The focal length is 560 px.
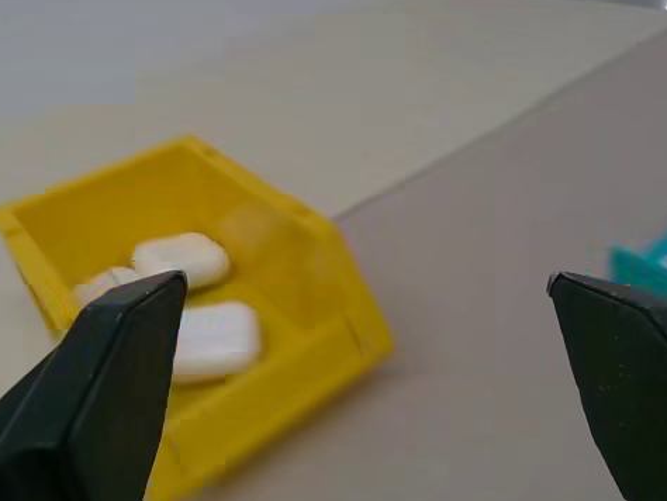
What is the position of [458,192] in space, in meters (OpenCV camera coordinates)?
(0.086, -0.040, 0.387)

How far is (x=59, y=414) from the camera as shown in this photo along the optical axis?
0.06m

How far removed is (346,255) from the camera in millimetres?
230

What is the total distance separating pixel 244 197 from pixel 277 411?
0.365ft

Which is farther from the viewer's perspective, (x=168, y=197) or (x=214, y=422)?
(x=168, y=197)

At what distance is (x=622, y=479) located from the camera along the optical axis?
0.258 ft

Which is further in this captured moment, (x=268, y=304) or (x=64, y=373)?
(x=268, y=304)

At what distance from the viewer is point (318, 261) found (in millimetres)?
235

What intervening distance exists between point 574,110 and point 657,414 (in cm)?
46.3

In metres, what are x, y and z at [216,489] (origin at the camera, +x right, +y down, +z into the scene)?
(-0.046, 0.093, 0.212)

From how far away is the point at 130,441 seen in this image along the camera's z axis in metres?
0.07

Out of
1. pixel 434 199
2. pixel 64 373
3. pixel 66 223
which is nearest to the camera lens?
pixel 64 373

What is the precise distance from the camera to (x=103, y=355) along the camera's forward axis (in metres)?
0.07

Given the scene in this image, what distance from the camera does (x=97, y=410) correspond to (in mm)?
63

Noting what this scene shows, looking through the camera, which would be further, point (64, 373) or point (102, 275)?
point (102, 275)

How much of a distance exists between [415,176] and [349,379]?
22.1cm

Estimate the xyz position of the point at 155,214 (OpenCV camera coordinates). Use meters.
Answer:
(-0.098, -0.020, 0.303)

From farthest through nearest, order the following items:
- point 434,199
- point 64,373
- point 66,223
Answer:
point 434,199
point 66,223
point 64,373

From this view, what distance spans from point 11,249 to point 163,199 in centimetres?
8.7

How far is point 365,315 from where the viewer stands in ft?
0.75

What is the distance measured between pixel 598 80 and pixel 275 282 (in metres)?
0.42

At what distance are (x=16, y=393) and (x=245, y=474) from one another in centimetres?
16.8

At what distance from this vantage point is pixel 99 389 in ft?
0.21
